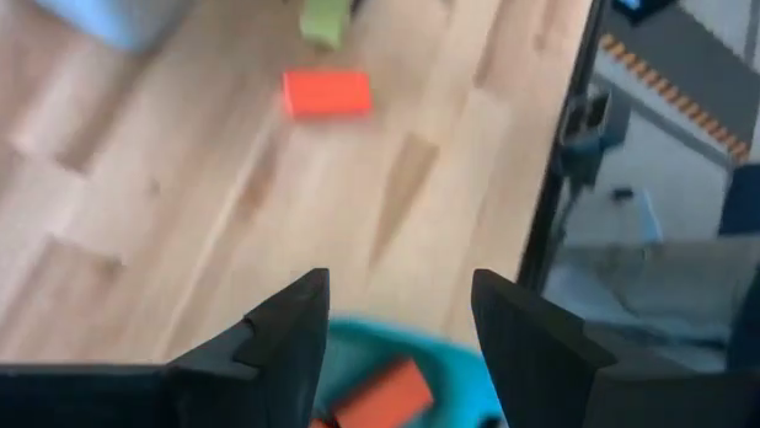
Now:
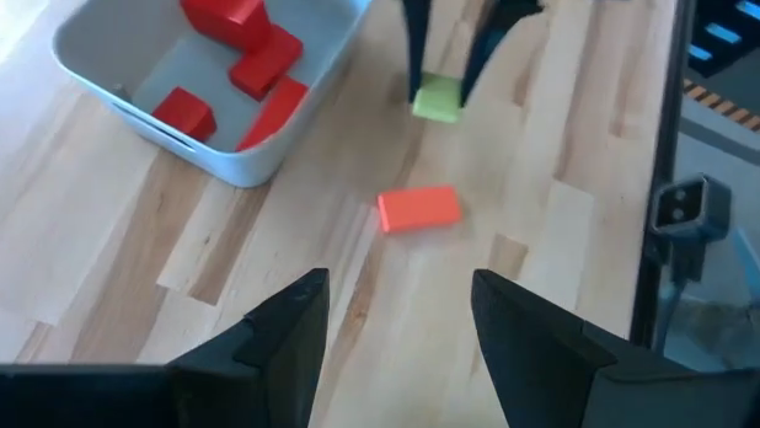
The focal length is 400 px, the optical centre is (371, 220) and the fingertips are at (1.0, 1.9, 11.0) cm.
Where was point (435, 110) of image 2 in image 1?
out of view
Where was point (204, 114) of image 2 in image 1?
out of view
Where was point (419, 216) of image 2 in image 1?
[327, 103]
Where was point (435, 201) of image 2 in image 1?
[345, 84]
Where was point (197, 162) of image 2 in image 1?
[58, 11]
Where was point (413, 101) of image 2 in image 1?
out of view
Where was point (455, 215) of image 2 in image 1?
[367, 107]
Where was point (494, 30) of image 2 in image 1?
out of view
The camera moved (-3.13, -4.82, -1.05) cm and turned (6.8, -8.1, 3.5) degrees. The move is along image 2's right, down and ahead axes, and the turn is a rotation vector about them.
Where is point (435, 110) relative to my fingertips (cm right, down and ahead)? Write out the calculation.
Match in image 1: out of view, so can't triangulate
Estimated depth ≈ 27.4 cm
Right of the camera = (x - centre x) × depth / focal length = (435 - 371) × 27.4 / 400 = 4.4 cm
Down from the camera = (y - centre y) × depth / focal length = (110 - 220) × 27.4 / 400 = -7.5 cm
From the fingertips = (right, down, depth) - fingertips = (4.4, -7.5, 27.4) - (1.0, 1.9, 11.0) = (3.4, -9.4, 16.4) cm
Between the fingers? no
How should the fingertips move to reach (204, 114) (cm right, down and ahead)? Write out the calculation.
Match in image 1: out of view, so can't triangulate
Estimated depth ≈ 28.1 cm
Right of the camera = (x - centre x) × depth / focal length = (204 - 371) × 28.1 / 400 = -11.7 cm
Down from the camera = (y - centre y) × depth / focal length = (114 - 220) × 28.1 / 400 = -7.4 cm
From the fingertips = (right, down, depth) - fingertips = (-11.7, -7.4, 28.1) - (1.0, 1.9, 11.0) = (-12.7, -9.3, 17.1) cm
Between the fingers? no
